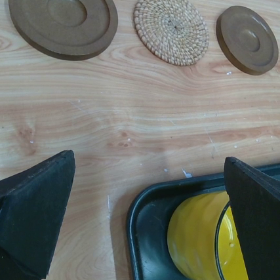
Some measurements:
Measure the gap from the fingertips to the yellow cup near [201, 240].
Answer: About 9.1 cm
